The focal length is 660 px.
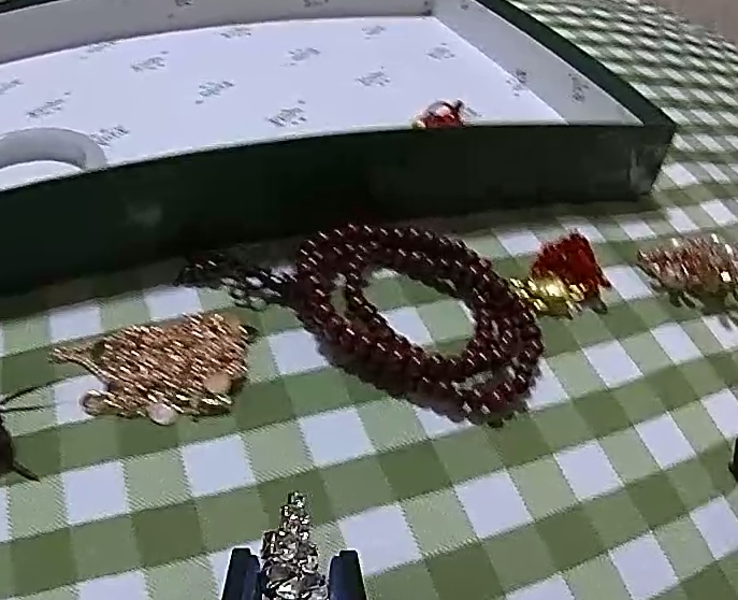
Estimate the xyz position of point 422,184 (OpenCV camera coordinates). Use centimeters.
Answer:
(1.8, -3.7, 21.1)

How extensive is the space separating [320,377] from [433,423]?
0.100ft

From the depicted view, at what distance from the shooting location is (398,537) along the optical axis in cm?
13.5

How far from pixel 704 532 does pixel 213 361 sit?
0.132 meters

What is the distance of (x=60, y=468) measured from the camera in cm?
13.6

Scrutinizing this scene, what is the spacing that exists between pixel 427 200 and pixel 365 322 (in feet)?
0.196

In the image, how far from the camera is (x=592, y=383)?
17.7 cm

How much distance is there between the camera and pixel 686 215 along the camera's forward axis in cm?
25.7

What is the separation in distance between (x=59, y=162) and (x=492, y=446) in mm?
183

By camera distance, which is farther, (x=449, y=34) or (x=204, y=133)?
(x=449, y=34)

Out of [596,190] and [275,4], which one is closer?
[596,190]

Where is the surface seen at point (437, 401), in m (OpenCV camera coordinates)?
(0.017, 0.025, 0.165)

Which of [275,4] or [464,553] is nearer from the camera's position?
[464,553]

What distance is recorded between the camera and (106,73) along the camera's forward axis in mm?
289

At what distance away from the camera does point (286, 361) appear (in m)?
0.168

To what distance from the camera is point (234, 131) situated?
251 mm

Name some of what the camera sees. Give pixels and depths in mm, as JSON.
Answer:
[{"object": "green tray", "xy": [189, 216], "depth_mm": 185}]

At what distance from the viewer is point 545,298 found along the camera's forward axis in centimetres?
19.5
